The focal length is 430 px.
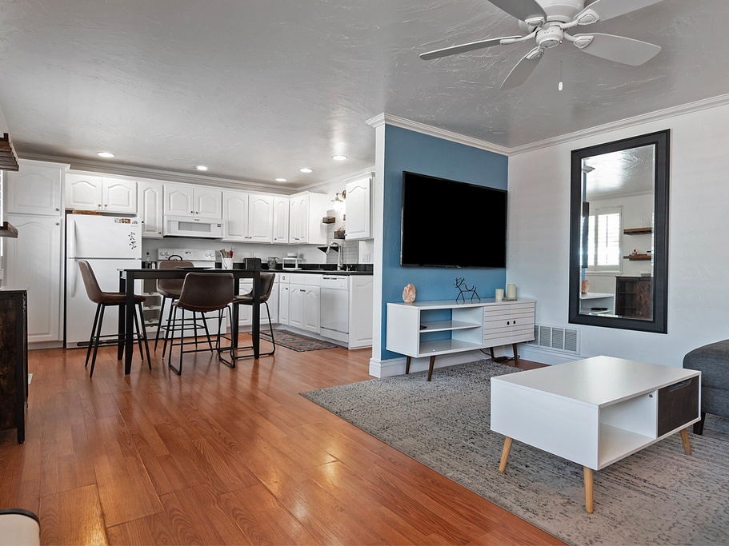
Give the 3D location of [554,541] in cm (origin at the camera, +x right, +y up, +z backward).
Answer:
(67, -95, -153)

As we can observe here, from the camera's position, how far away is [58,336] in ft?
16.2

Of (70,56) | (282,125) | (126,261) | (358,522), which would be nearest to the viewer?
(358,522)

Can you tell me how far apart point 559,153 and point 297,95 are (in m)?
2.73

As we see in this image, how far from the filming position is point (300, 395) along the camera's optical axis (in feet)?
10.6

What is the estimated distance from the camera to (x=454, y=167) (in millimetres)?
4439

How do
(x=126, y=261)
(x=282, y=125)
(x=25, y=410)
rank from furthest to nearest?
(x=126, y=261), (x=282, y=125), (x=25, y=410)

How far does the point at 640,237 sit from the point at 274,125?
138 inches

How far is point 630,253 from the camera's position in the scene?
154 inches

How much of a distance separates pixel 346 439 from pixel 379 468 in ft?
1.28

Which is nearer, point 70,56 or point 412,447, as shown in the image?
point 412,447

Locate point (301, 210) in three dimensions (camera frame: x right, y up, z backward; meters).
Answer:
(-0.99, 0.98, -6.83)

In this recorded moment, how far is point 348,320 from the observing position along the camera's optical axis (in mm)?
5019

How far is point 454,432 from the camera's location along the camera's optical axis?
254 cm

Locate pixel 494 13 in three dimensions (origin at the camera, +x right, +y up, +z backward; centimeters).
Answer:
(69, 139, -231)

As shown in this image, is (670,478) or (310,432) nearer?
(670,478)

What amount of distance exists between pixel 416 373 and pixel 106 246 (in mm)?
3856

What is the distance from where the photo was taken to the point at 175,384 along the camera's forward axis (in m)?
3.48

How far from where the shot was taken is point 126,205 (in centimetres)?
562

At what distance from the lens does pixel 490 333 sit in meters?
4.11

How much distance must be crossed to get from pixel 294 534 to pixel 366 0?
8.03 ft

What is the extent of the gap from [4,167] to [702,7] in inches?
159
